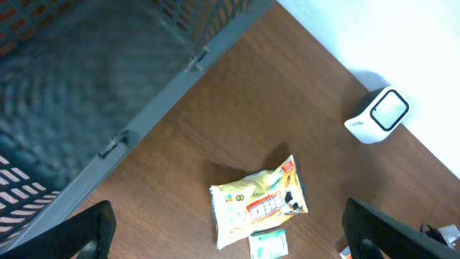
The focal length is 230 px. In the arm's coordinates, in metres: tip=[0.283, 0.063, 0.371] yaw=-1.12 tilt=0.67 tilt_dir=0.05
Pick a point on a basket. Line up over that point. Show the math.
Basket: at (104, 60)
Spot straight below the gripper: (171, 176)
Gap right in the picture ≈ -0.132 m
Gap up in the picture ≈ 0.211 m
Picture right, in the arm's axes = (cos(yaw), sin(yaw)) = (cos(-1.12), sin(-1.12)) = (0.436, -0.900)
Picture up, in the arm's axes = (-sin(yaw), cos(yaw)) = (0.900, 0.436)
Move = gap right × picture right + gap up × picture up = -0.132 × (0.436, -0.900) + 0.211 × (0.900, 0.436) = (0.132, 0.211) m
New position = tip + move = (0.283, 0.063) + (0.132, 0.211) = (0.415, 0.274) m
Length of the move = √(0.132² + 0.211²) = 0.249 m
Lined up before the move (within 0.02 m)? 0.249 ≥ 0.02, so no
